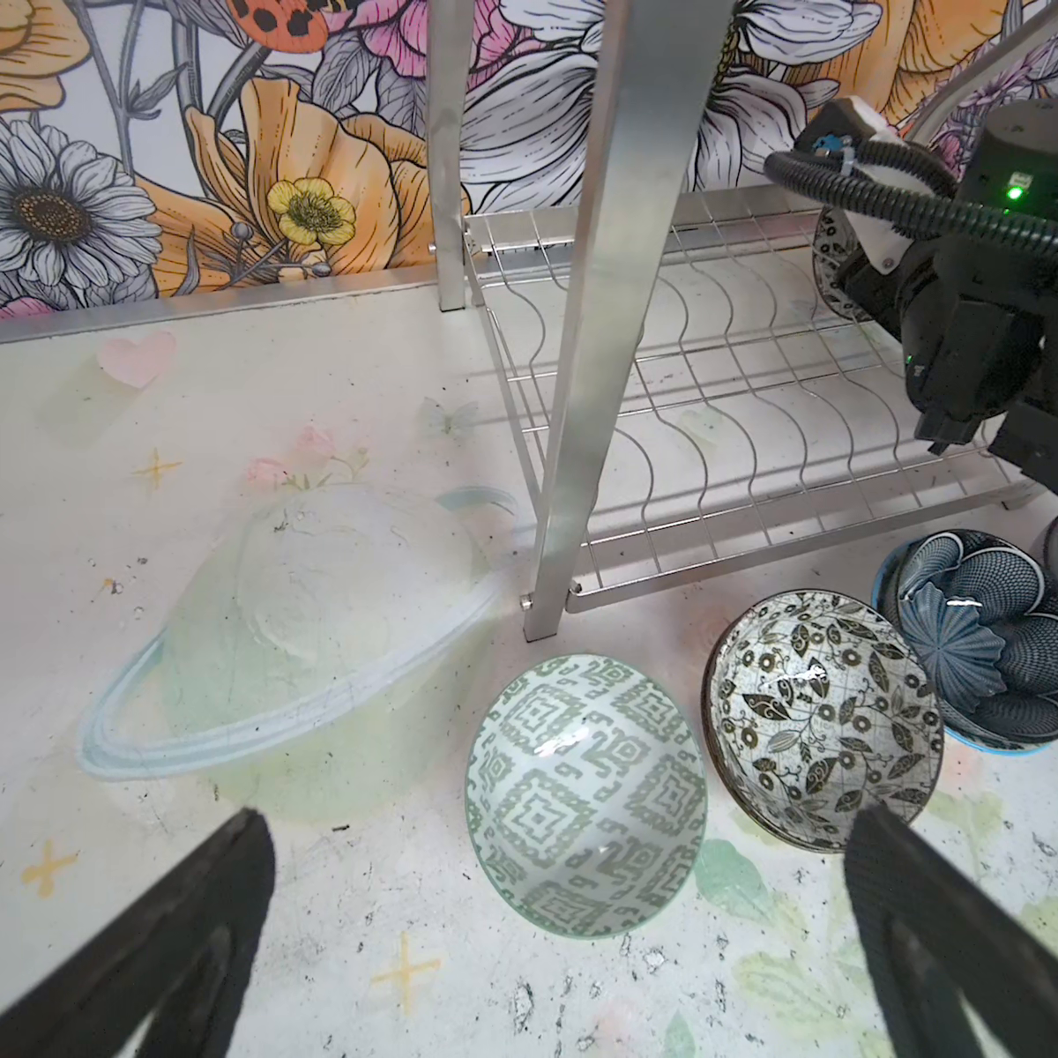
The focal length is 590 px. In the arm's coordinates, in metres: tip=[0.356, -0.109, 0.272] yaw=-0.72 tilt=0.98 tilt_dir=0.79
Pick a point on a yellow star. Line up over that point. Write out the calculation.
Yellow star: pixel (406, 972)
Spot straight below the gripper: (517, 864)
Gap right in the image ≈ -0.052 m
Gap up in the image ≈ -0.043 m
Image right, in the arm's axes = (cos(yaw), sin(yaw)) = (cos(-0.72), sin(-0.72)) = (0.752, -0.659)
Image up, in the arm's axes = (-sin(yaw), cos(yaw)) = (0.659, 0.752)
Move = gap right · image right + gap up · image up = -0.052 · (0.752, -0.659) + (-0.043) · (0.659, 0.752) = (-0.067, 0.002) m
Goal = tip + move = (0.356, -0.109) + (-0.067, 0.002) = (0.289, -0.107) m
Length of the move = √((-0.067)² + 0.002²) = 0.067 m
Lined up to begin with (within 0.02 m)? 0.067 ≥ 0.02, so no
